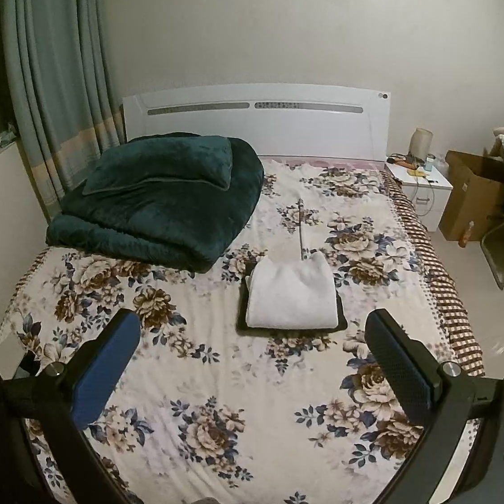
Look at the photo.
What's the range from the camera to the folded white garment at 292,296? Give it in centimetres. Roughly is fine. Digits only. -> 73
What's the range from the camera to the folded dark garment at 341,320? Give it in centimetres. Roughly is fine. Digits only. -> 74
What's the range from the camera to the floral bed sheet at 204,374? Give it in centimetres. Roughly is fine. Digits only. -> 64
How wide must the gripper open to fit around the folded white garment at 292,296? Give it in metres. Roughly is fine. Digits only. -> 0.24
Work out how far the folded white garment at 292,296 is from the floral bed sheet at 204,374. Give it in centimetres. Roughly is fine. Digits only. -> 32
